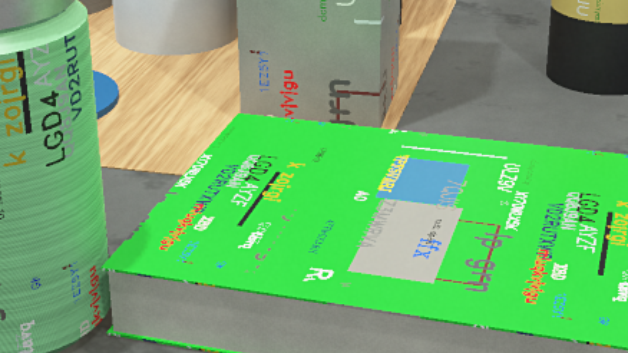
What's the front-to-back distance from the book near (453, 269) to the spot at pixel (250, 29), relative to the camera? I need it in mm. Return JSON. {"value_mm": 166}
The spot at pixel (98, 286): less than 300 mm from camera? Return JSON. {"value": false}
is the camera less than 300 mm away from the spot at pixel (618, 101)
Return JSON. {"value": false}
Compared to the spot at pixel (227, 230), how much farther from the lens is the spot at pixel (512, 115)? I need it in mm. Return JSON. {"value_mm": 172}
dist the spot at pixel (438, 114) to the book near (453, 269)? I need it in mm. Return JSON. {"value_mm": 212}
